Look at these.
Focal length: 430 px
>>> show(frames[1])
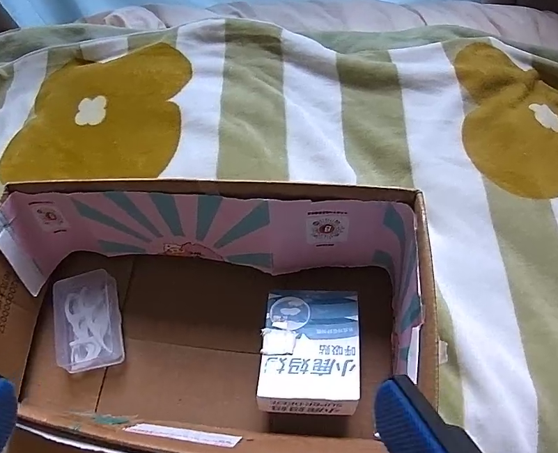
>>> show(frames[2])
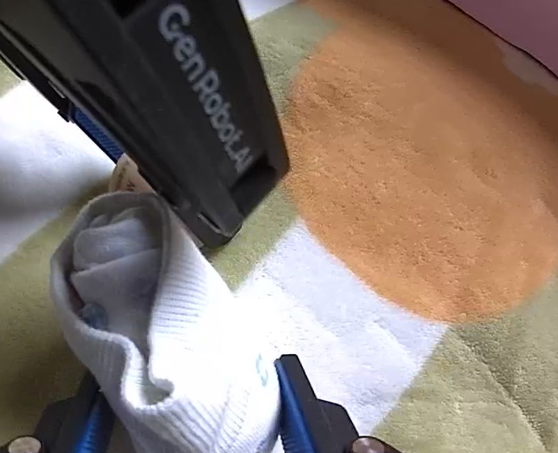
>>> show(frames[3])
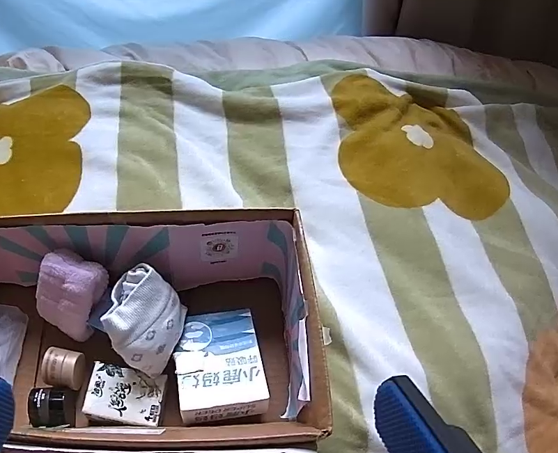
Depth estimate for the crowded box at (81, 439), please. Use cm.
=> 20.9 centimetres
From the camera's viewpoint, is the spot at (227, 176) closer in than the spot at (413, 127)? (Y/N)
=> Y
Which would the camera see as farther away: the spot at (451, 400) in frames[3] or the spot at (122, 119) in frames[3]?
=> the spot at (122, 119) in frames[3]
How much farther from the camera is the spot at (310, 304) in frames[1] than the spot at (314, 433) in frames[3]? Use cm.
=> 7.2 centimetres
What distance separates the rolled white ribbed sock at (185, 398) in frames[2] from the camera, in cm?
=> 7.7 centimetres
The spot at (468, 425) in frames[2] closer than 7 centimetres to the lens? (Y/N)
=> N
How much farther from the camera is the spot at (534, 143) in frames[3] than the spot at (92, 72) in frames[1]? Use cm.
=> 9.4 centimetres
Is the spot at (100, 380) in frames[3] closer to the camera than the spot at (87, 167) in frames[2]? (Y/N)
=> N
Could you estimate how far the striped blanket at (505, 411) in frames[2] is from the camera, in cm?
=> 11.8 centimetres
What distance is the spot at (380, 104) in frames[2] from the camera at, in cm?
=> 16.2 centimetres
